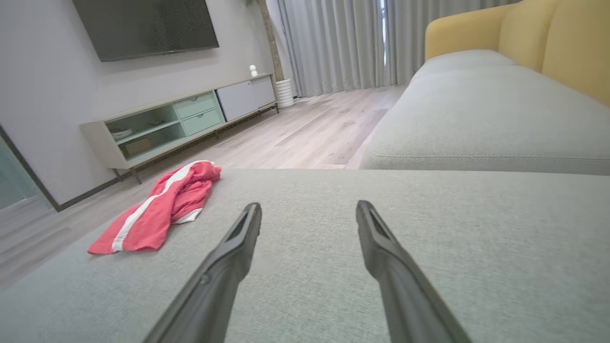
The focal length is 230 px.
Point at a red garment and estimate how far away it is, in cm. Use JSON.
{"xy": [136, 232], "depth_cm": 32.7}
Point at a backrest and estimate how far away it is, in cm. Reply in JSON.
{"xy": [564, 63], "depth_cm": 83.2}
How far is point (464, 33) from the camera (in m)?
2.024
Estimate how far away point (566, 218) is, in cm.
21.2
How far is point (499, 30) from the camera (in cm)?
186.7
